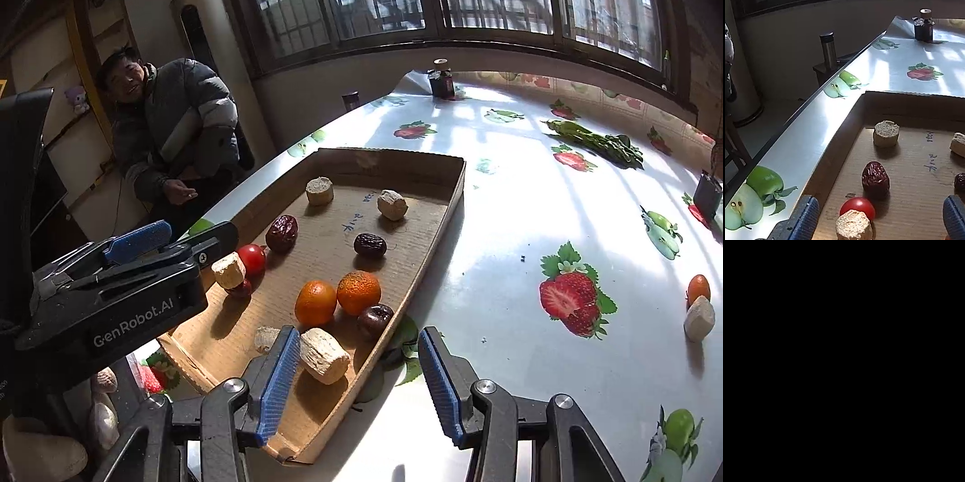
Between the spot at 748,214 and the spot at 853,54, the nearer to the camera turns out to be the spot at 748,214.
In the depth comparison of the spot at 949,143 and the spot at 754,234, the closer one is the spot at 754,234.
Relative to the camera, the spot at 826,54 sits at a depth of 1204 millimetres.
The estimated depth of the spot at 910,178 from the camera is 233 millimetres.
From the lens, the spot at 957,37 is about 625 millimetres away.
